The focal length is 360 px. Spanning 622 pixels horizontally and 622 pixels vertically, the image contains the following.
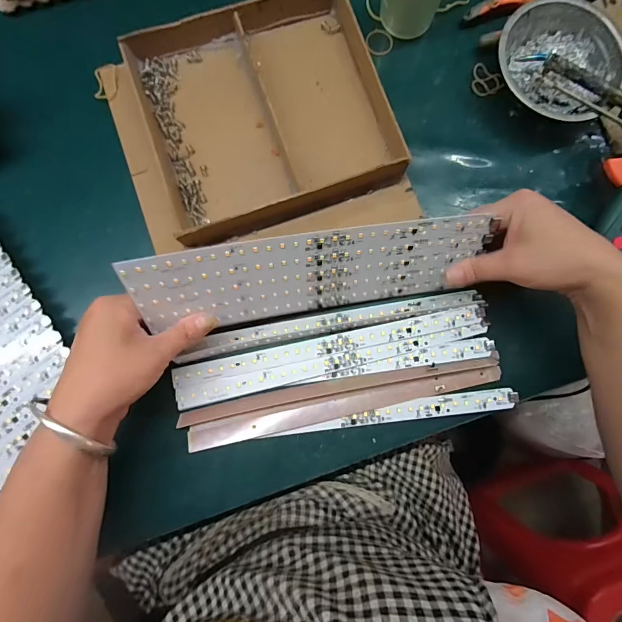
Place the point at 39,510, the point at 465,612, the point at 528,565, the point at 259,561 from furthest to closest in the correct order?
the point at 528,565, the point at 259,561, the point at 39,510, the point at 465,612

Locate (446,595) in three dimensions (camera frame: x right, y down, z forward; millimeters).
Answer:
(82, 171, 225)

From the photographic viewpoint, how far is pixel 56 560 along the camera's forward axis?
0.848 ft

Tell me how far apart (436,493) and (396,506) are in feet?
0.174

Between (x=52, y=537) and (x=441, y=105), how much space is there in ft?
1.594

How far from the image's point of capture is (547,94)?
1.163ft

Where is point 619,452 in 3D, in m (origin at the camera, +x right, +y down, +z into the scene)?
(0.253, 0.115, 0.294)

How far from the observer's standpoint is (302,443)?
1.085 feet

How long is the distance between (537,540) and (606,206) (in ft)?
2.314

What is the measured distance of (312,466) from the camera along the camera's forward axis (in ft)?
1.087

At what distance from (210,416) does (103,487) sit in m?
0.088

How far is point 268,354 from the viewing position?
0.338 meters

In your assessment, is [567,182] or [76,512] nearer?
[76,512]

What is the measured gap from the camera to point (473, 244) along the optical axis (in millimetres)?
301

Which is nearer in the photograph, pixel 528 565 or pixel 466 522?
pixel 466 522

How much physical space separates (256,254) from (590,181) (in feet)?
1.129

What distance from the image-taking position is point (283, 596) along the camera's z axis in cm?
24.9

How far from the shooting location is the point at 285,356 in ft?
1.102

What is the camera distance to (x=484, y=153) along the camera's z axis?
35.7 cm

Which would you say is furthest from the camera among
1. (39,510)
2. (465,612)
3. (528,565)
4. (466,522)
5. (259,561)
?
(528,565)

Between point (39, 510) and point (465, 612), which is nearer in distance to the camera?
point (465, 612)

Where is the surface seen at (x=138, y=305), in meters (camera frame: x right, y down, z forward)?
(-0.128, -0.005, 0.278)

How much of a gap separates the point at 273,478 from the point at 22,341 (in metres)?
0.248
